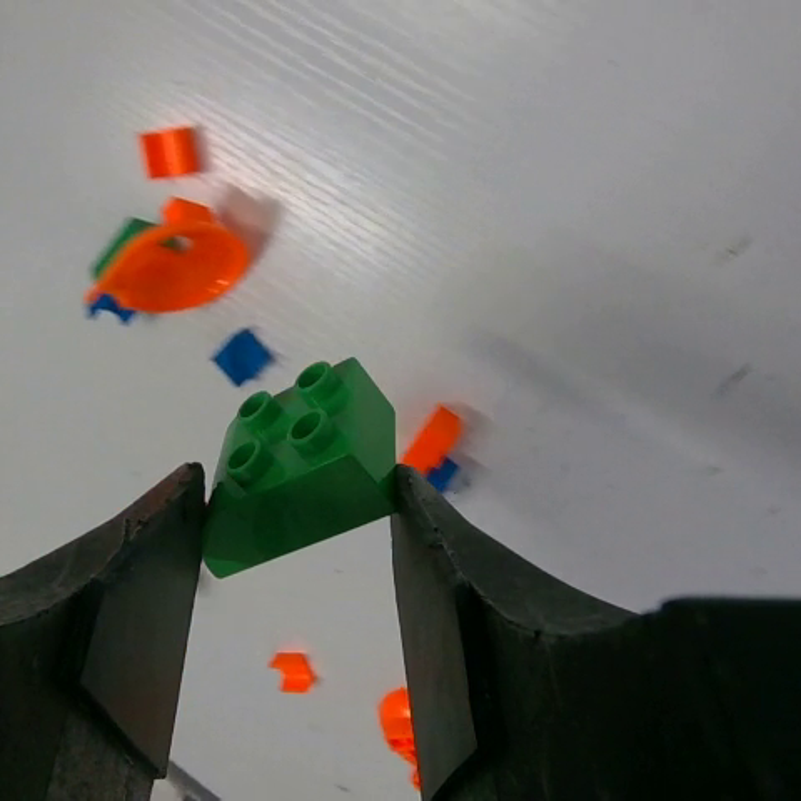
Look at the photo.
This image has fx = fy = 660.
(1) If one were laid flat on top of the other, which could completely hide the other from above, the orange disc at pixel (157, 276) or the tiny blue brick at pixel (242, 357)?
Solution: The orange disc.
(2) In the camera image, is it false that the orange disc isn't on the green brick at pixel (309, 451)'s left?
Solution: Yes.
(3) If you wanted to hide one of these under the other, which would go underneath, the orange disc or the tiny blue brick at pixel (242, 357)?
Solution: The tiny blue brick.
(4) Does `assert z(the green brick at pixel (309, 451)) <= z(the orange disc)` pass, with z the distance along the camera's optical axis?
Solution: Yes.
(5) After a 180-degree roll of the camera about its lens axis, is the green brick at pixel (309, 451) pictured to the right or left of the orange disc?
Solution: Left.
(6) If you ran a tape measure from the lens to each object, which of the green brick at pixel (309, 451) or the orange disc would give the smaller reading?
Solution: The green brick.
